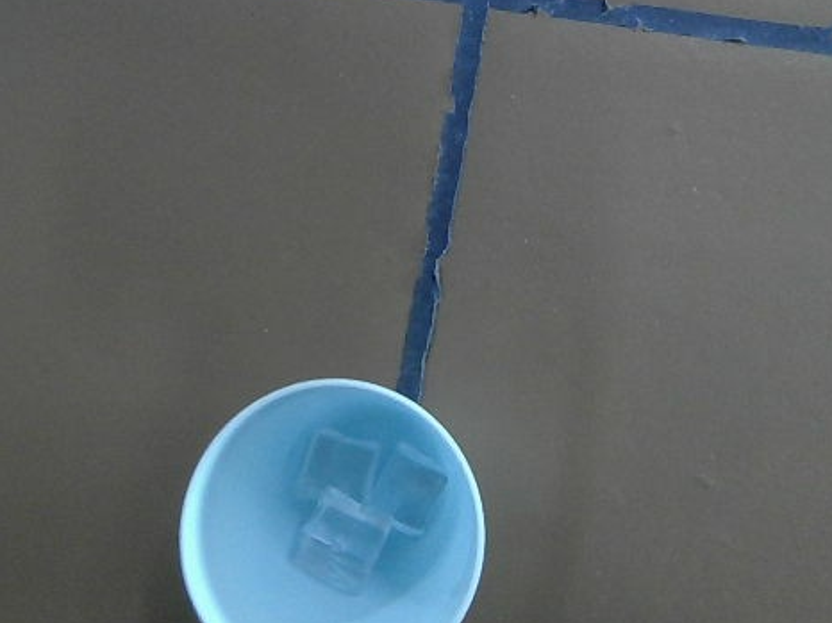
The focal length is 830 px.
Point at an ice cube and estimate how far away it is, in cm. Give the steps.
Location: (343, 536)
Endpoints: (320, 581), (361, 506)
Apparent span = √((361 - 320)² + (581 - 506)²) = 85 px
Actual span ≈ 2.7 cm
Depth = focal length · actual span / apparent span = 830 · 2.7 / 85 = 26.4 cm
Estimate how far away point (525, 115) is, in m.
0.304
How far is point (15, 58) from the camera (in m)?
0.313
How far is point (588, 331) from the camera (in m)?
0.293
